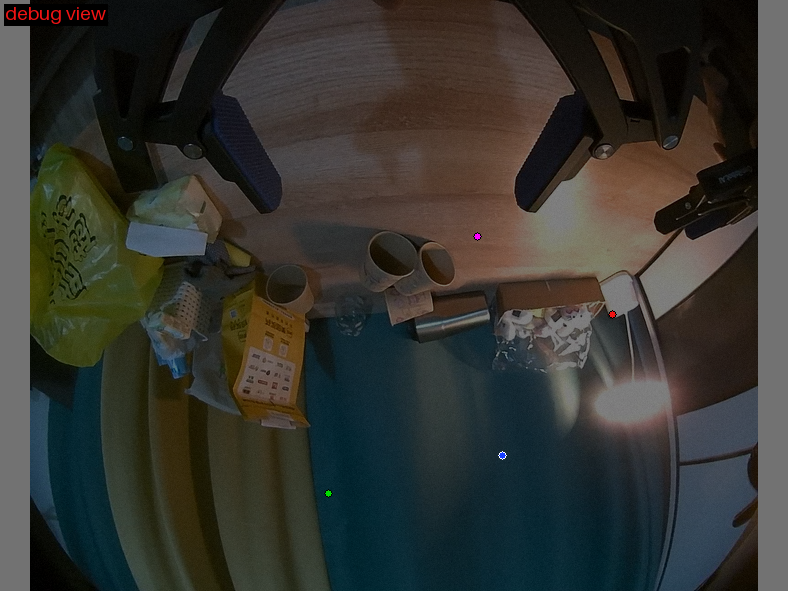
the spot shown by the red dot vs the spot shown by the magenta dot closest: the spot shown by the magenta dot
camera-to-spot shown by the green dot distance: 47 cm
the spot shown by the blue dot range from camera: 48 cm
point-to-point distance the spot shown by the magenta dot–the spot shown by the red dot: 45 cm
